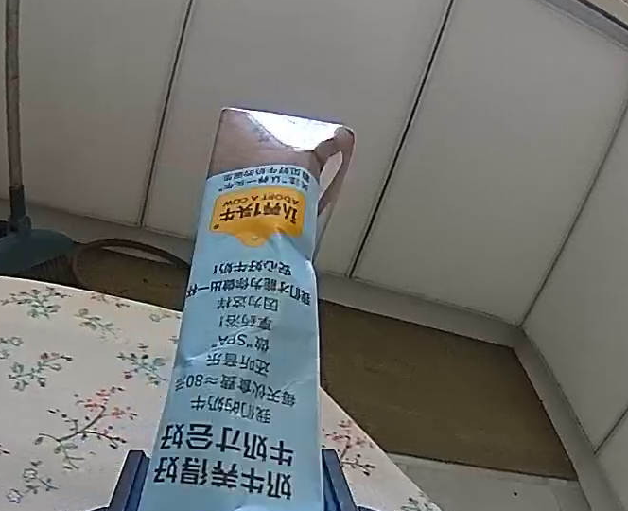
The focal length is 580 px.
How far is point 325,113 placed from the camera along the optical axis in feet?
3.163

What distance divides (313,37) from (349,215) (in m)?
0.325

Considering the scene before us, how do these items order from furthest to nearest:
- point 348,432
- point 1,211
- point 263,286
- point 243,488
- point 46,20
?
point 1,211 > point 46,20 > point 348,432 > point 263,286 > point 243,488

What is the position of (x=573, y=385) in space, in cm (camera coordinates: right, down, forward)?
(48.1, 22.2, 97.8)

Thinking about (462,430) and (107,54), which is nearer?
(107,54)

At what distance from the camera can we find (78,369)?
404mm

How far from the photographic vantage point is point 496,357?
47.38 inches

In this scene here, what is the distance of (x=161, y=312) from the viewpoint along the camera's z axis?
503mm

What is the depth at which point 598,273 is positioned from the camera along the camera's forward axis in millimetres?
992

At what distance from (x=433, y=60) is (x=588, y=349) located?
1.863 feet

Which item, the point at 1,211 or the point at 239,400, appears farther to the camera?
the point at 1,211

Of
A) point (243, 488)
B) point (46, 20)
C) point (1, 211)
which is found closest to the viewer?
point (243, 488)

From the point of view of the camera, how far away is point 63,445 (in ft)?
1.121

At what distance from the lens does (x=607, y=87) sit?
3.187ft

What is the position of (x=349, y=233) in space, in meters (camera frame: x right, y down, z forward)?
(0.065, -0.041, 1.074)

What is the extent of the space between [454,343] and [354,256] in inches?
11.68

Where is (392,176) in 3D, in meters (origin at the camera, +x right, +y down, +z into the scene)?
(0.141, -0.141, 1.027)

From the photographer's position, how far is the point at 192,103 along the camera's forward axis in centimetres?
93.3

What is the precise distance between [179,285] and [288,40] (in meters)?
0.476

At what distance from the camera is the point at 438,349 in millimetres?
1152

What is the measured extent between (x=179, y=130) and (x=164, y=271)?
0.273 m

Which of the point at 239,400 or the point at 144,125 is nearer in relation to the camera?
the point at 239,400

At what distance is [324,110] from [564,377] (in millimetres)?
647
